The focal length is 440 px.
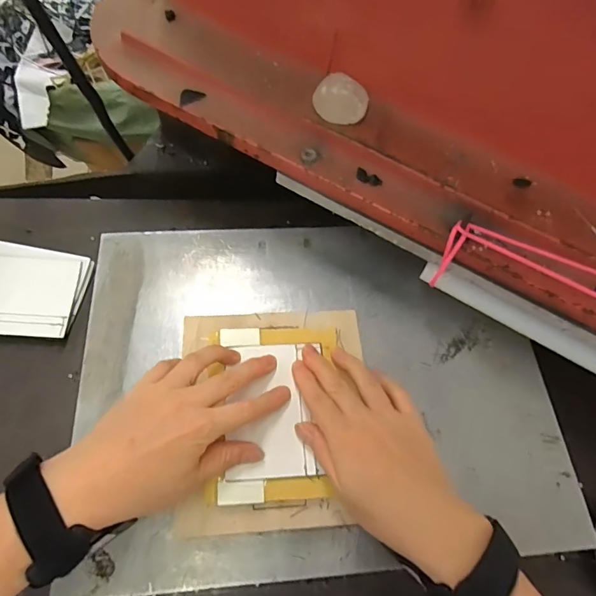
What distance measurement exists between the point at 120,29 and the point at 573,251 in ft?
1.531

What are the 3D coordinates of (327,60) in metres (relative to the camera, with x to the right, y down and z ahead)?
(0.027, -0.219, 0.405)

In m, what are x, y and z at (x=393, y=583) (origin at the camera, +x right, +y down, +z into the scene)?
(0.078, 0.233, 0.360)

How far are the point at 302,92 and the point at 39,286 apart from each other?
323mm

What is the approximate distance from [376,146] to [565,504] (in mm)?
342

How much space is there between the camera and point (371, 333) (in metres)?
0.428

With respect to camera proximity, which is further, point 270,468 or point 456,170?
point 456,170

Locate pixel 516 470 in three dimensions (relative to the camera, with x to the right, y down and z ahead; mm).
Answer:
(187, 148, 377)

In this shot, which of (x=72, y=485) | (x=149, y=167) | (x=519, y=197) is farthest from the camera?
(x=149, y=167)

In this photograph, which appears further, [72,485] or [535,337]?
[535,337]

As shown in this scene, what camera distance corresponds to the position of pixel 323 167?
1.320 ft

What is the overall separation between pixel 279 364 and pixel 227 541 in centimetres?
14.3

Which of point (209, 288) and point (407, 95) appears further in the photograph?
point (209, 288)

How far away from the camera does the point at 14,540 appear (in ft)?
0.795

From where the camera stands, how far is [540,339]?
377 mm

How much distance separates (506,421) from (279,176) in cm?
30.6

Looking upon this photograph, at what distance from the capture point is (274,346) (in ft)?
1.268

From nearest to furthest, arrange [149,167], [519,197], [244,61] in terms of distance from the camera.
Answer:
[519,197]
[244,61]
[149,167]

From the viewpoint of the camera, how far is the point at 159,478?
0.936 ft

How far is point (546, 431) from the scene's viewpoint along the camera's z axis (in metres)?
0.395

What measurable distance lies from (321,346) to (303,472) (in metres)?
0.106

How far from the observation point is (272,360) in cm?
37.6

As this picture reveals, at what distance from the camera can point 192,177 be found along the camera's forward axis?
597mm
